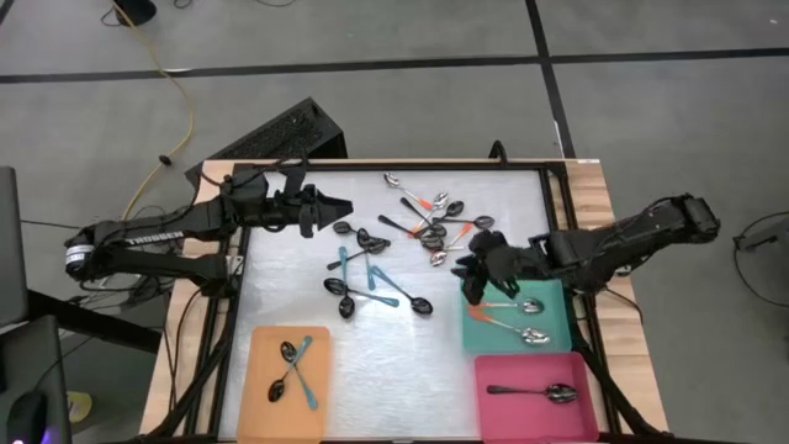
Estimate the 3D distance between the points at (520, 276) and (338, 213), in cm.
35.4
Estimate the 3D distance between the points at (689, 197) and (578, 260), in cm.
24.8
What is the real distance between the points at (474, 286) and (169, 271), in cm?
63.4
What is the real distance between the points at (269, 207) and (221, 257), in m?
0.286
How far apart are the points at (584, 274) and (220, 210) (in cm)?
78.9
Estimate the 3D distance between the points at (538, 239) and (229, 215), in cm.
56.2
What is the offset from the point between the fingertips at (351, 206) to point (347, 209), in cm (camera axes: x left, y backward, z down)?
0.7, 2.4, 0.6
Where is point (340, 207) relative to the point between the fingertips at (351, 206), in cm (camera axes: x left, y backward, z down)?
1.8, 3.0, 0.4
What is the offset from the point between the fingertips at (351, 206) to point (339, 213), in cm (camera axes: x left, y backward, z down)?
2.1, 2.8, 1.5
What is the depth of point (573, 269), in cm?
68.8
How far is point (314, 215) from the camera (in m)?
0.723
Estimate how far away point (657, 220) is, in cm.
66.9
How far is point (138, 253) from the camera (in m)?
0.791
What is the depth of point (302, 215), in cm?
67.7
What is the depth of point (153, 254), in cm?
81.5
